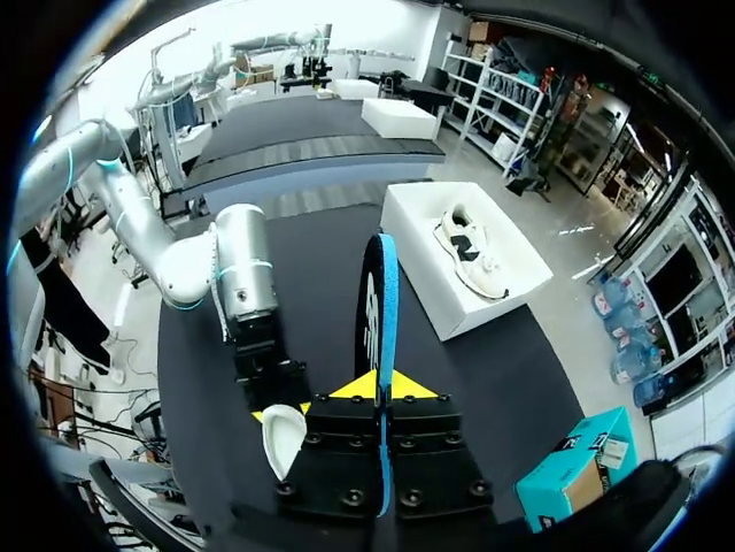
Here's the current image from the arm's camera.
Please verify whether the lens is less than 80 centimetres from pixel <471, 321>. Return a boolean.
true
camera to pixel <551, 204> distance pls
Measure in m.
2.752 metres
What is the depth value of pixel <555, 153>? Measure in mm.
2627 millimetres
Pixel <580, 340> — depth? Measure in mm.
1490 millimetres
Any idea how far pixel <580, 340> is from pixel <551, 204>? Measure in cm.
220.4 centimetres
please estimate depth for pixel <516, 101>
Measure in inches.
84.7 inches
